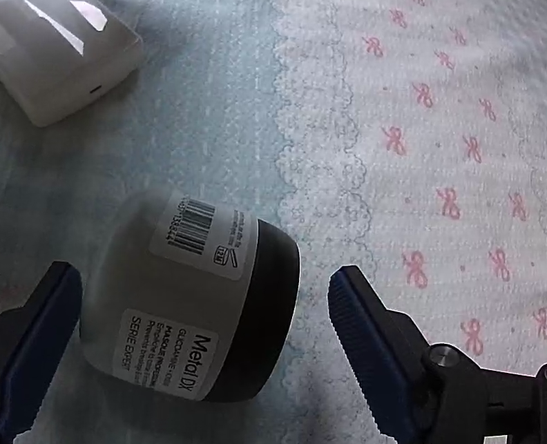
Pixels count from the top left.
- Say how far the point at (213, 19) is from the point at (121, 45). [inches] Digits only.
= 2
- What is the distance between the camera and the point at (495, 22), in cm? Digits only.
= 27
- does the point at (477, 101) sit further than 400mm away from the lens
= no
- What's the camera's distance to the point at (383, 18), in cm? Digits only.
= 23
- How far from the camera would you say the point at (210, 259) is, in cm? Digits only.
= 10
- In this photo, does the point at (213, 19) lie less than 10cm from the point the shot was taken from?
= no
